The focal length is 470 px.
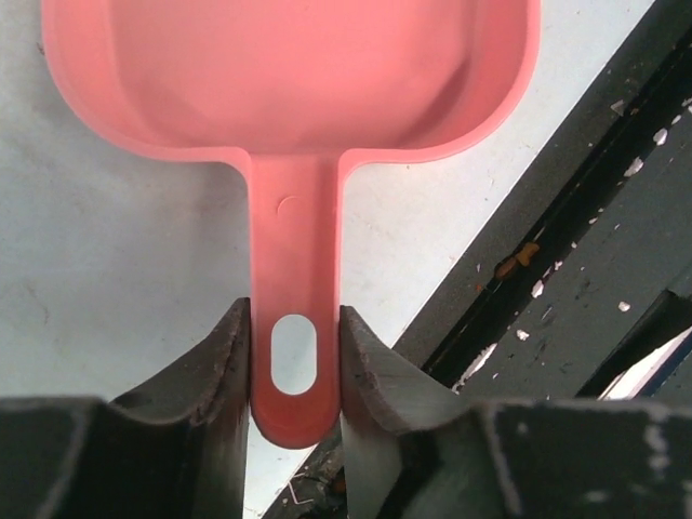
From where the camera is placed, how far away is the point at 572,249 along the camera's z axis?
0.17m

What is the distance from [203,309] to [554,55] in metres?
0.15

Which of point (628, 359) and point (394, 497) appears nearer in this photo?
point (394, 497)

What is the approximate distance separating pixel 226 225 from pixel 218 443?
0.11 meters

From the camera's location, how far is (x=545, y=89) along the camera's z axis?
167 mm

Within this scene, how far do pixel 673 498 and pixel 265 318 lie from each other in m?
0.11

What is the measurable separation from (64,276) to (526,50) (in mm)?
167

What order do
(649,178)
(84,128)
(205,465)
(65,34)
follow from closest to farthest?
(205,465) < (65,34) < (84,128) < (649,178)

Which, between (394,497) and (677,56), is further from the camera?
(677,56)

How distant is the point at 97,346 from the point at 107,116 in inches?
3.38

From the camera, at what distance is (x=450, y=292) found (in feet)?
0.58

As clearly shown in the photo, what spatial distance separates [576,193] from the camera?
6.92 inches

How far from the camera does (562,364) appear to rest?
0.18 metres

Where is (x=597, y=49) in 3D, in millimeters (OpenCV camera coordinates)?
(86, -72, 167)

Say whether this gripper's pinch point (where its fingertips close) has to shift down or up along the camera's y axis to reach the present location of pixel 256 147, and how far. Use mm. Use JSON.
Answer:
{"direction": "up", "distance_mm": 57}

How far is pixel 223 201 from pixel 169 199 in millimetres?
19

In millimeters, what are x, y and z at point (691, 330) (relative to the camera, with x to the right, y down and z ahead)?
(127, 26, 181)

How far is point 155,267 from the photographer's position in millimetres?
162

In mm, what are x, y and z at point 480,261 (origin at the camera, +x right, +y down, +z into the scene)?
(49, 1, 177)

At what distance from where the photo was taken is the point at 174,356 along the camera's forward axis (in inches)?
6.60

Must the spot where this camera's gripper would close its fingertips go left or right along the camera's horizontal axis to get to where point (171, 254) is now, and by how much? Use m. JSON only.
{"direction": "left", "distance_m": 0.048}

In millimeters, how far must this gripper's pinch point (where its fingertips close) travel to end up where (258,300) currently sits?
24

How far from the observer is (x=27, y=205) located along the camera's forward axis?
15.4 centimetres

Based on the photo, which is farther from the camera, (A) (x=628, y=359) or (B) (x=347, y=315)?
(A) (x=628, y=359)

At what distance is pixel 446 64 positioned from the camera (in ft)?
0.53

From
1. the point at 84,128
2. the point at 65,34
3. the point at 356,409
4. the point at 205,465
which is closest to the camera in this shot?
the point at 205,465

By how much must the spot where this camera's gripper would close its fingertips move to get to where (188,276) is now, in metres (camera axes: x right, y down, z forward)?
(-0.042, -0.012, 0.015)
